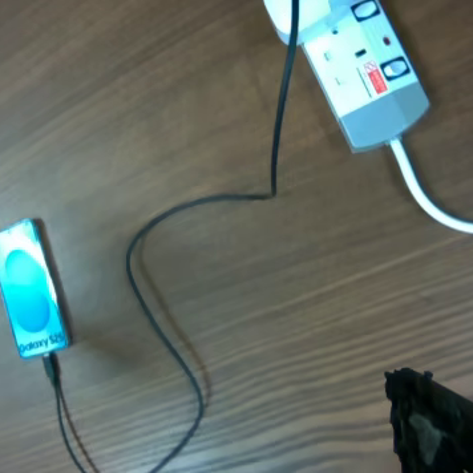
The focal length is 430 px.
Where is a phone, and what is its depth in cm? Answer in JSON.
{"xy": [28, 291], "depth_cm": 47.8}
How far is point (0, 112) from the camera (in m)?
0.498
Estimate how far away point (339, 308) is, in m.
0.375
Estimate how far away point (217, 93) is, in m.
0.411
